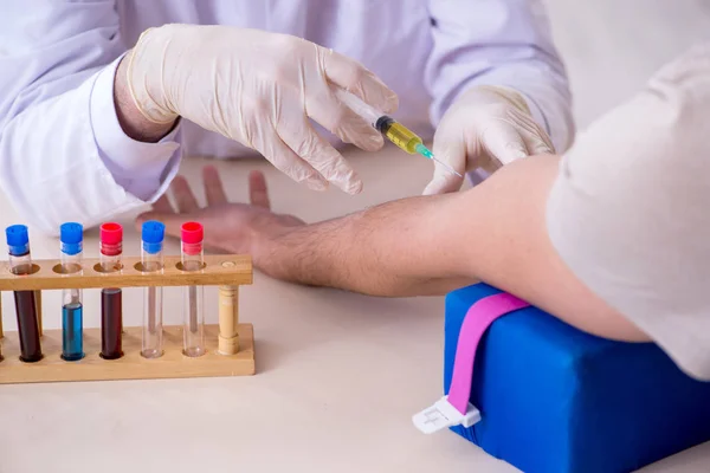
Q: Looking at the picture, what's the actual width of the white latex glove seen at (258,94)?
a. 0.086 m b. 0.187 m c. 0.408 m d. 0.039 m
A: a.
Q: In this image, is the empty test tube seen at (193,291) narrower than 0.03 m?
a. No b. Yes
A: b.
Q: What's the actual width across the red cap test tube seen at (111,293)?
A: 0.014 m.
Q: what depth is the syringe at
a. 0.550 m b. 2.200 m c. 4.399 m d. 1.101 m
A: d.
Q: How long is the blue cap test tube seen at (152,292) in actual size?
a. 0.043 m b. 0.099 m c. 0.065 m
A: b.
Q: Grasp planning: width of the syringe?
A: 0.014 m.
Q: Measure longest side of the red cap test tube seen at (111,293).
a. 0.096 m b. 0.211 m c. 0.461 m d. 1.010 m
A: a.
